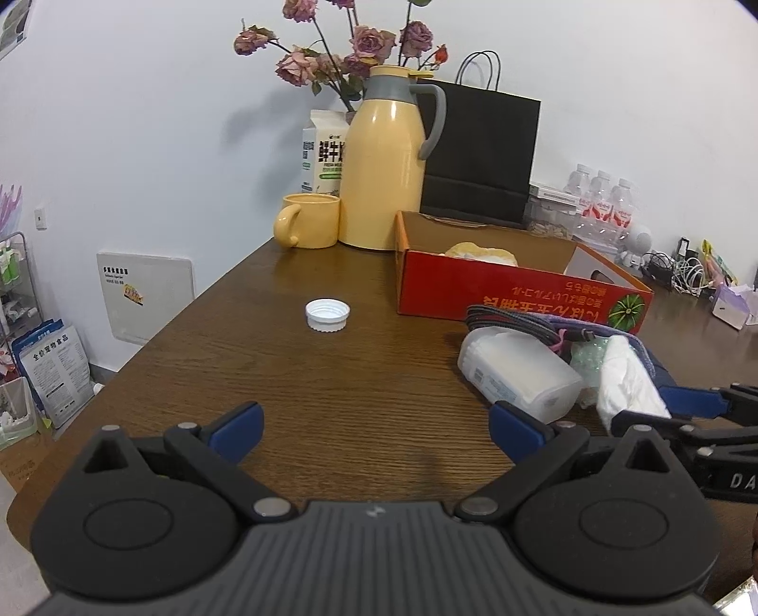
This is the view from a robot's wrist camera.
Which one is farther, camera-wise: the yellow thermos or the wooden table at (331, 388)?
Answer: yellow thermos
Which is at less depth: the yellow mug or the black paper bag?
Answer: yellow mug
For a two-finger grasp, how wide is the white bottle cap? I need it in mm. Leave out the unit.
Answer: 41
